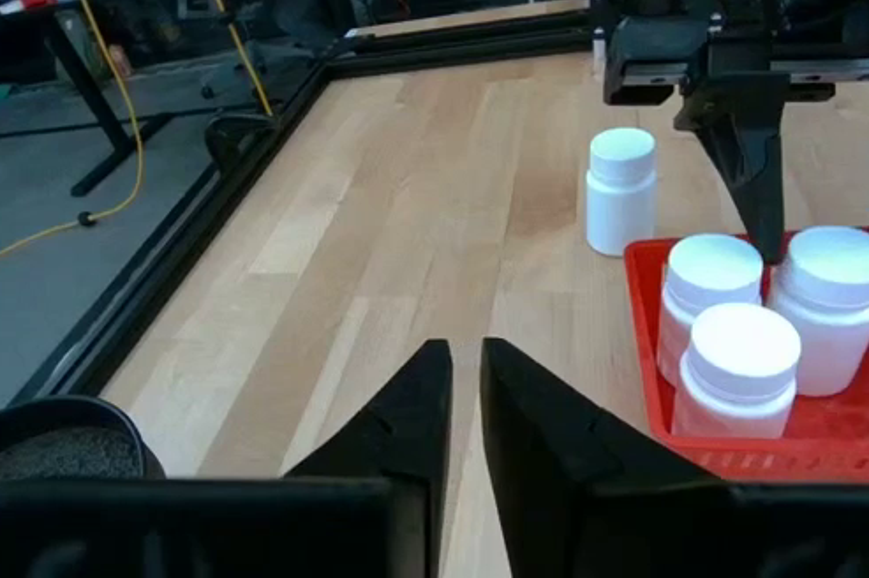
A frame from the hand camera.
The gripper backs away from the white pill bottle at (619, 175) by moving to the left.
As viewed by the camera, the gripper fingers sit, relative to the dark pot at (44, 416), on the right.
Gripper direction (vertical, image) to get away from the dark pot at (44, 416): up.
Vertical direction in the photo, the white pill bottle to the dark pot at (44, 416): down.
